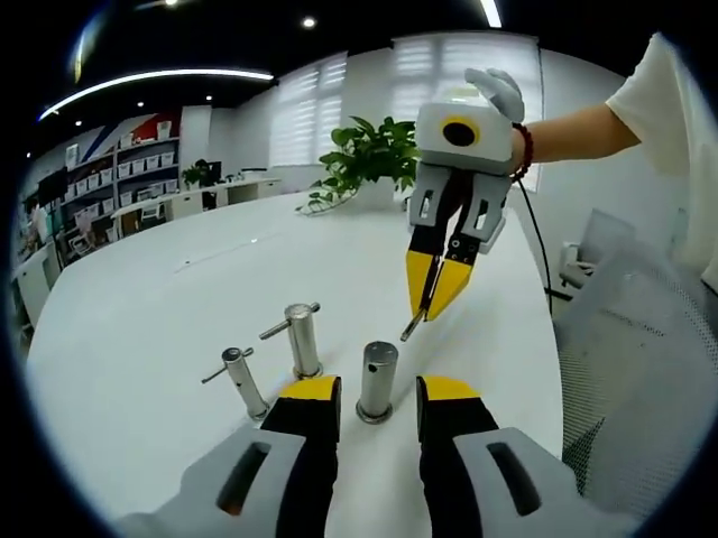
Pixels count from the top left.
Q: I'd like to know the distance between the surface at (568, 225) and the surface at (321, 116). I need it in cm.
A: About 340.2 cm.
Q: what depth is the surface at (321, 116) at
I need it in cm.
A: About 282.4 cm.
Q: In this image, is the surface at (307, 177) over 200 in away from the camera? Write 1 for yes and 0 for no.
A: 0
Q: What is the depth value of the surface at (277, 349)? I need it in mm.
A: About 206 mm.
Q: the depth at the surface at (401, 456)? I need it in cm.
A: About 12.2 cm.
